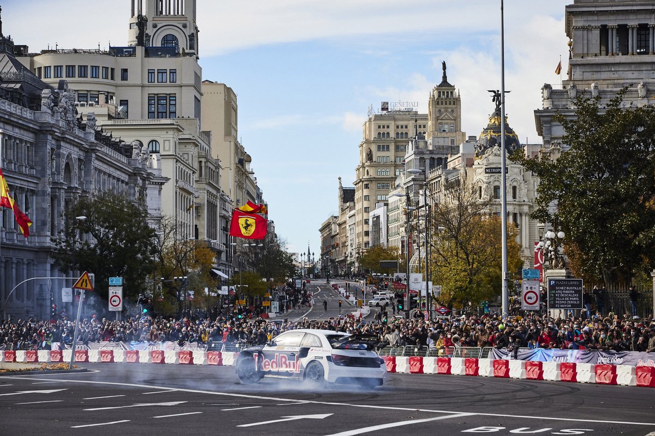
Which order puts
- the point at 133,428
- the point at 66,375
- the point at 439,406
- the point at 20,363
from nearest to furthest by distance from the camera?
the point at 133,428 → the point at 439,406 → the point at 66,375 → the point at 20,363

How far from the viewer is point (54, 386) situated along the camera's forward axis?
2725 centimetres

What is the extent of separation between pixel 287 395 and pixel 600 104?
41796 mm

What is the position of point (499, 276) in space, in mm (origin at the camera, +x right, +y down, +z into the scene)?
(12202, 4132, 77875)

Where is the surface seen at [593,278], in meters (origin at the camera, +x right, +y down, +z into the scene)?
(11.01, 2.50, 45.44)

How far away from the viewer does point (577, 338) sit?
33.8 metres

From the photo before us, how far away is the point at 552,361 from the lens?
3200 cm

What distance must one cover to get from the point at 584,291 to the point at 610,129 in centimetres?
1156

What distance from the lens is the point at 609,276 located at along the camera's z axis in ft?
148

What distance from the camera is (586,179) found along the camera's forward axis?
42562 mm

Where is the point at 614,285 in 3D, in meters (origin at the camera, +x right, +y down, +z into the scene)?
(12.55, 2.97, 47.94)

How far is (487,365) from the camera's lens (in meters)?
33.2

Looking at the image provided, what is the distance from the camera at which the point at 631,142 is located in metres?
42.2

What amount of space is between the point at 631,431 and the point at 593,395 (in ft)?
24.9

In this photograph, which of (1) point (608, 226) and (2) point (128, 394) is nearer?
(2) point (128, 394)

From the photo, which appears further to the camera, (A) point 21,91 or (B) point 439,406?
(A) point 21,91

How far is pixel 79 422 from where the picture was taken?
710 inches

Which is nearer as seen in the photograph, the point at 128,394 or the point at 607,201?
the point at 128,394

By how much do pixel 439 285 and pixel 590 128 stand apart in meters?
28.3

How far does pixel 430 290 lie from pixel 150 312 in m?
18.9

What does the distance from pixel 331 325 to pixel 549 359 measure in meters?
13.0

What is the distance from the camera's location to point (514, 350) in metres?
33.2

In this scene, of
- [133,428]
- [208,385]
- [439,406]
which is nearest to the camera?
[133,428]
